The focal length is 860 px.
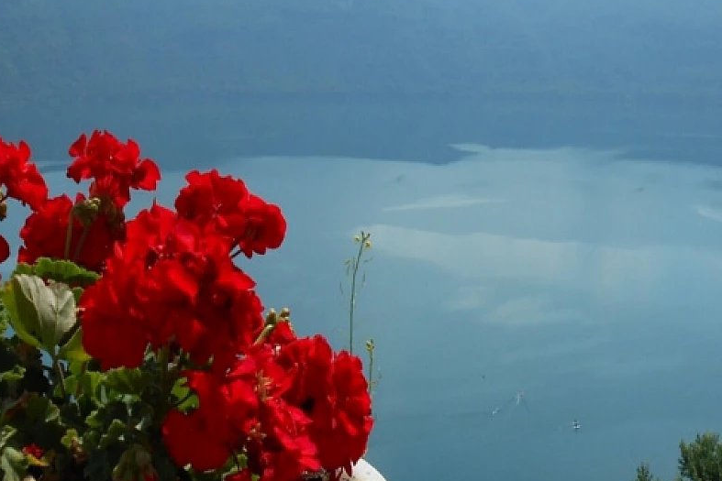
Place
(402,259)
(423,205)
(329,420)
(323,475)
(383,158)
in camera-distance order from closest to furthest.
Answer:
(329,420)
(323,475)
(402,259)
(423,205)
(383,158)

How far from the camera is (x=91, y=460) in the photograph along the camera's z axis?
2.27 feet

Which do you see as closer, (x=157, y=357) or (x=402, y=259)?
(x=157, y=357)

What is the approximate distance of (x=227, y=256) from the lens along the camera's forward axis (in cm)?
66

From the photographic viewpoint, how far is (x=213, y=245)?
2.10 feet

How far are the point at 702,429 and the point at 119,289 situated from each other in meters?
19.0

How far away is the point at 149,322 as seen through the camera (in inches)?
24.7

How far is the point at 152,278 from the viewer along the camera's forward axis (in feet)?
2.04

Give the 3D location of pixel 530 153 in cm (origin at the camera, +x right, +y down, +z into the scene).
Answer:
(1044, -536, 5246)

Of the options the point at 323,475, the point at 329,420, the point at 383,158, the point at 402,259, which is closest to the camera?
the point at 329,420

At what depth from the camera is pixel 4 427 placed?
0.78 m

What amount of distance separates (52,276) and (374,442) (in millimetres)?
16970

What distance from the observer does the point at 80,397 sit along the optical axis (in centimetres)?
84

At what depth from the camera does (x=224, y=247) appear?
0.64 m

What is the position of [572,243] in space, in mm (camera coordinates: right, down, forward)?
(8120, 103, 32758)

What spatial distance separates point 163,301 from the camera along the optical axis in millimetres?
626

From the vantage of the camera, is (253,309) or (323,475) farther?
(323,475)

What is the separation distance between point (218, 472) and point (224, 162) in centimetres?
4451

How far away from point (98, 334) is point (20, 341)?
26 centimetres

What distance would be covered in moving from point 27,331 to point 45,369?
78 millimetres

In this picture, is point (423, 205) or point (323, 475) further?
point (423, 205)

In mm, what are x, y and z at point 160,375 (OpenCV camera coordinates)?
(-168, 112, 731)

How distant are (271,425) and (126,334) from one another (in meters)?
0.14
